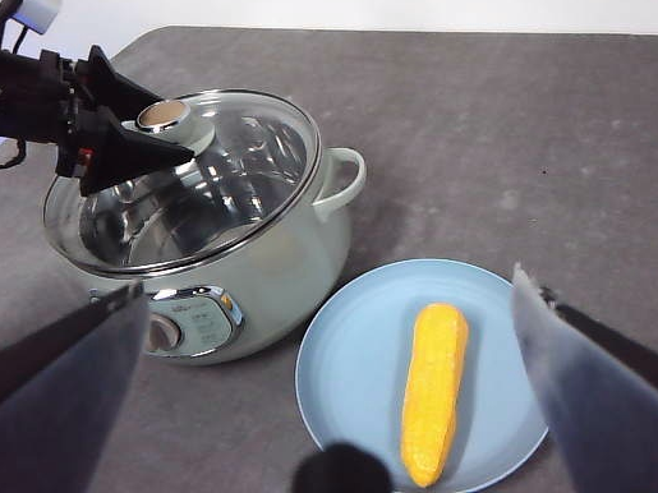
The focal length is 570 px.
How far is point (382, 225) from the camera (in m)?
0.583
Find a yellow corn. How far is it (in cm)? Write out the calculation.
Location: (441, 327)
Endpoints: (405, 391), (457, 398)
Apparent size = √((457 − 405)² + (398 − 391)²) = 52 px
Real size ≈ 3.6 cm
Depth = focal length × real size ÷ apparent size = 570 × 3.6 ÷ 52 = 39.5 cm
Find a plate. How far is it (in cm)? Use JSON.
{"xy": [355, 346], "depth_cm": 48.0}
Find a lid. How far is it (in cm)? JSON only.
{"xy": [160, 221], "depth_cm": 56.0}
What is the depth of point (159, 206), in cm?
56.3
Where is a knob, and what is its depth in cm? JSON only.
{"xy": [162, 332], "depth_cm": 42.1}
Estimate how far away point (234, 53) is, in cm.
94.4
